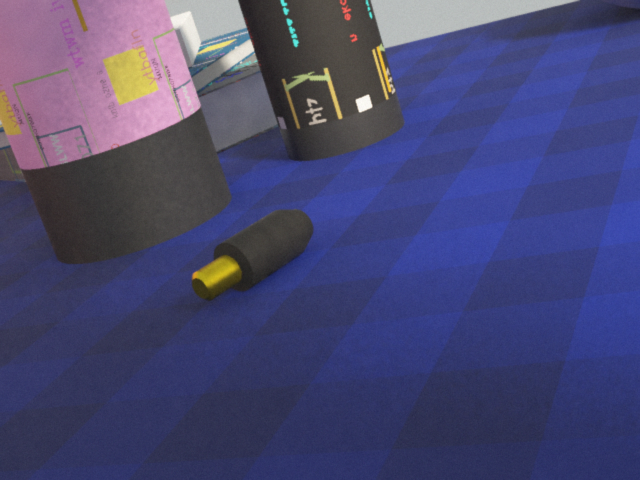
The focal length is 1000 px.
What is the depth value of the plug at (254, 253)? Around 29.5cm.
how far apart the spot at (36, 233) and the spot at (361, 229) Around 20.2cm.
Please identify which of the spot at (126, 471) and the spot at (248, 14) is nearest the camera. The spot at (126, 471).
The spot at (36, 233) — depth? Around 46.5cm.
